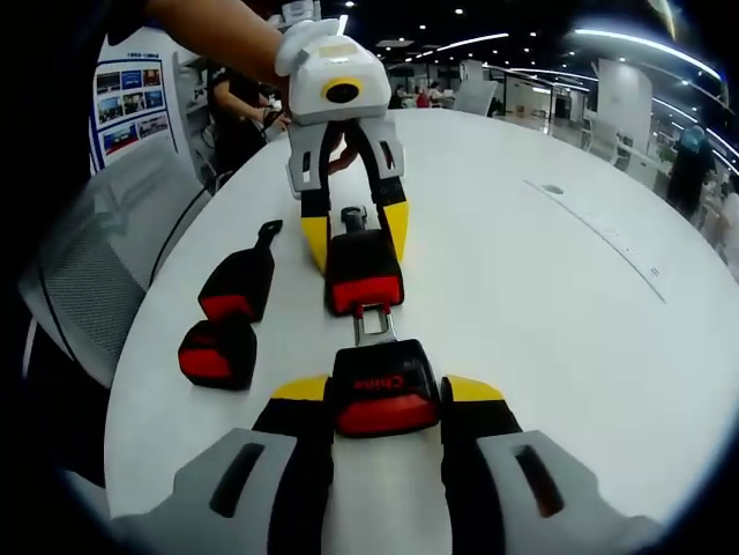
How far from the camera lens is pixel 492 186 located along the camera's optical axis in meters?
0.319

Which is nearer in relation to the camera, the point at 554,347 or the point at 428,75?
the point at 554,347

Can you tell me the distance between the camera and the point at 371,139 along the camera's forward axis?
0.583ft

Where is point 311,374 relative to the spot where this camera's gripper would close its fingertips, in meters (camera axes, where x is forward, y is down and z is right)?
(0.011, -0.001, -0.044)

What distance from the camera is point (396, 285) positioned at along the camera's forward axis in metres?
0.156

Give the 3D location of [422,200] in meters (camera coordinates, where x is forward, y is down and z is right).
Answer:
(0.293, -0.091, 0.056)

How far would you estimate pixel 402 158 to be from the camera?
0.608 ft

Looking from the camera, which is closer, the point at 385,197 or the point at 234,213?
the point at 385,197

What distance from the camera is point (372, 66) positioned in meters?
0.124

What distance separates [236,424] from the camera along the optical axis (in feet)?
0.356

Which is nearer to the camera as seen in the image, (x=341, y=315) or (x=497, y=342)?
(x=497, y=342)

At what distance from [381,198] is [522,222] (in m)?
0.175

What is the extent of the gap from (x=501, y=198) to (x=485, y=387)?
0.922ft

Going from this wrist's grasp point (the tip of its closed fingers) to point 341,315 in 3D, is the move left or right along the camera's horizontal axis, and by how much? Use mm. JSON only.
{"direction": "left", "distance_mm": 29}

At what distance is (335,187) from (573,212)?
35.7 centimetres

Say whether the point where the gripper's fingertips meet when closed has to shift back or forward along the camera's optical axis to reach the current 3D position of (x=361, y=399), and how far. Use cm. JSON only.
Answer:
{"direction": "back", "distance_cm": 2.6}

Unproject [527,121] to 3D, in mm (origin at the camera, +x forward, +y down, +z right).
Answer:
(3832, -3303, 3269)

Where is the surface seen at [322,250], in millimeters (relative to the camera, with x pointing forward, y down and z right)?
(187, -18, -42)

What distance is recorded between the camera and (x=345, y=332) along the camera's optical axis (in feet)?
0.523

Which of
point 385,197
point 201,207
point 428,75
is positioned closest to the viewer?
point 385,197

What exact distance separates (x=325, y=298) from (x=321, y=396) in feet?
0.338

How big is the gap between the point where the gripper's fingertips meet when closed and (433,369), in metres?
0.031

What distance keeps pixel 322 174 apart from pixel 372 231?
63 millimetres

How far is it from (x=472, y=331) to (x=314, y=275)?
0.133 meters

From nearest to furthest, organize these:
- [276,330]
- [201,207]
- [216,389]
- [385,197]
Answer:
[216,389]
[276,330]
[385,197]
[201,207]

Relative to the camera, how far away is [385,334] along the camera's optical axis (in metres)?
0.152

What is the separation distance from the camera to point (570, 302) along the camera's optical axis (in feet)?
0.506
